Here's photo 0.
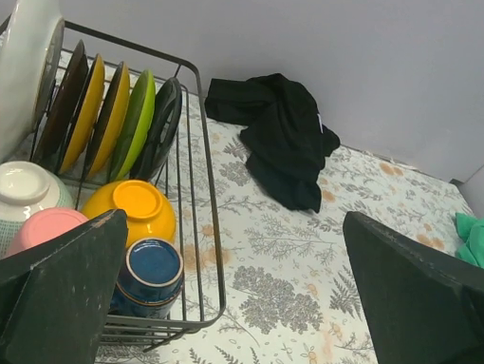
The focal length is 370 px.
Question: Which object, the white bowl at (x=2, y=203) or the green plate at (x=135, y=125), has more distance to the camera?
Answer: The green plate

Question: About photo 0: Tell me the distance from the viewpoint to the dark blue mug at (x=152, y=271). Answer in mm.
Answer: Approx. 312mm

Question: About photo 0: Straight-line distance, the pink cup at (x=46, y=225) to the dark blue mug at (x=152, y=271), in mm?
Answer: Approx. 91mm

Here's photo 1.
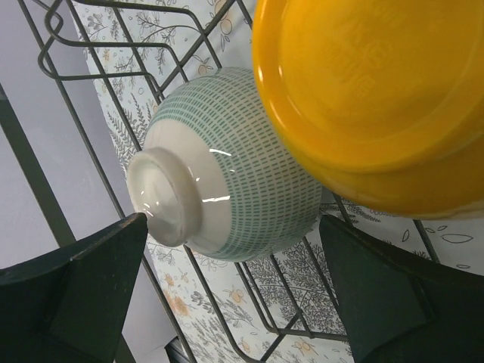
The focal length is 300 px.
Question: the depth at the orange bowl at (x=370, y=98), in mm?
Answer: Approx. 59mm

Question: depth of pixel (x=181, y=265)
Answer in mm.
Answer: Approx. 344mm

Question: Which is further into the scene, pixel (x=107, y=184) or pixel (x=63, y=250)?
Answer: Pixel (x=107, y=184)

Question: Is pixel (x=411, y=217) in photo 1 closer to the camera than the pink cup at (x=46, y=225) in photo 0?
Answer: Yes

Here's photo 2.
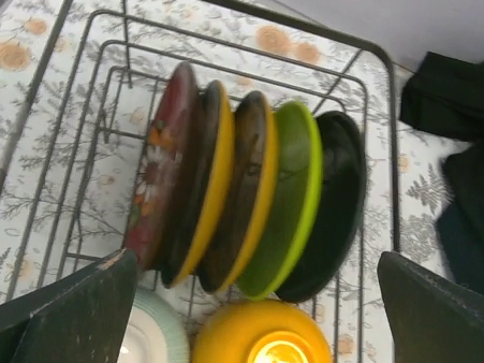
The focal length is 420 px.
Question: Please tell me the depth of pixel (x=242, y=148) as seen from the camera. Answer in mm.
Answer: Approx. 259mm

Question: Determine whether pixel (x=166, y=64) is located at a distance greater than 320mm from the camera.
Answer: Yes

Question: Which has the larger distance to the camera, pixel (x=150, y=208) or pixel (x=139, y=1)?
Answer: Pixel (x=139, y=1)

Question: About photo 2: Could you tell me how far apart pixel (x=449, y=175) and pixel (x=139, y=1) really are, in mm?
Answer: Approx. 376mm

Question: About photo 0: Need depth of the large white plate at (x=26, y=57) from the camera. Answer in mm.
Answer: Approx. 314mm

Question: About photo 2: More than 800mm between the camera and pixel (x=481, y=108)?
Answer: No

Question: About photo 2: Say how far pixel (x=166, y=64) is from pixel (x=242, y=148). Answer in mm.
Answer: Approx. 207mm

